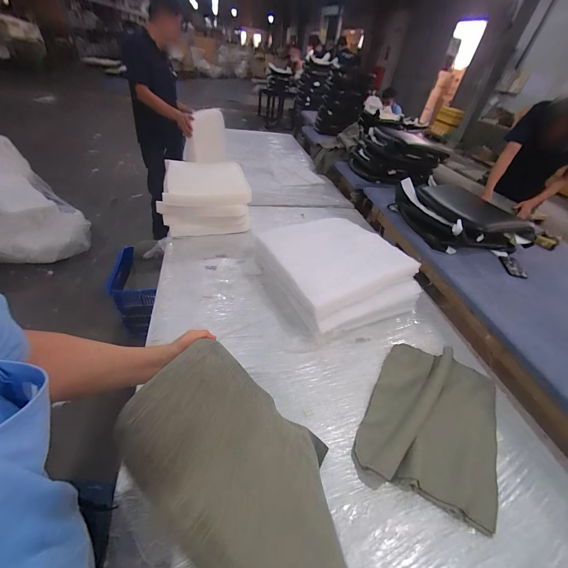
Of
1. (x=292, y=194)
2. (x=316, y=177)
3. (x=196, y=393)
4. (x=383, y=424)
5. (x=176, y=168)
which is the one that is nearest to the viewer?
(x=196, y=393)

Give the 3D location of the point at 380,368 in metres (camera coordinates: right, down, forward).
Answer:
(0.329, 0.288, 0.921)

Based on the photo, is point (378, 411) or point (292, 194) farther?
point (292, 194)

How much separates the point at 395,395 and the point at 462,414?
20.9 cm

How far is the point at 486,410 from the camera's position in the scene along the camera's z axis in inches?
33.61

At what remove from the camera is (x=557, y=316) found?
104.6 centimetres

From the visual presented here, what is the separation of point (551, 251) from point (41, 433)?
2045 mm

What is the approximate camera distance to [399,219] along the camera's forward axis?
1.521 m

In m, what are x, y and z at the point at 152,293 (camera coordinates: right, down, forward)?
(-0.684, 0.049, 1.402)

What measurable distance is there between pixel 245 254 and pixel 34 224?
1.547 metres

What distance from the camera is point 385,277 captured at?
3.423ft

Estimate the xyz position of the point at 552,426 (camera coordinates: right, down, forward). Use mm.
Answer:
(835, 442, 839)

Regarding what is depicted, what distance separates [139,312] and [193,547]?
144.8 cm

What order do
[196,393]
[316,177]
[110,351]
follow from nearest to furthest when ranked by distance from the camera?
[196,393] → [110,351] → [316,177]

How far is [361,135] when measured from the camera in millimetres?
2152

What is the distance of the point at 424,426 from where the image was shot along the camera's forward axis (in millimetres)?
781

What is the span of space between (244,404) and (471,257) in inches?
51.37

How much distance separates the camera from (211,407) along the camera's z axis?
0.396m

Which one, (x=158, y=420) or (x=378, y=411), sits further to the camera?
(x=378, y=411)

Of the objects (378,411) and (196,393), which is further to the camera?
(378,411)

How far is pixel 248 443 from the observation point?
43.1cm

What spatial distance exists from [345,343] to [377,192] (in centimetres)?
123.3

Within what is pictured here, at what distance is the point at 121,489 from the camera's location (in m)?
0.605
